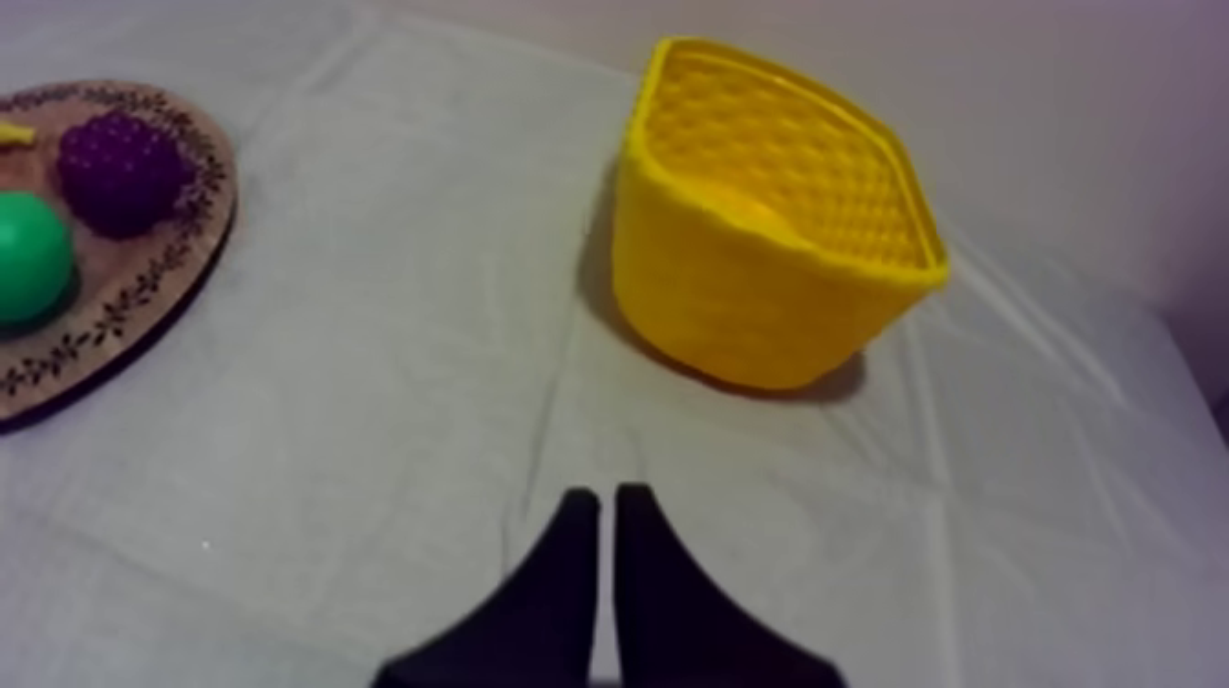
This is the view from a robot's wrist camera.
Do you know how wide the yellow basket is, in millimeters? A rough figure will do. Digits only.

158

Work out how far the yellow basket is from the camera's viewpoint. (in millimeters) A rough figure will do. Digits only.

300

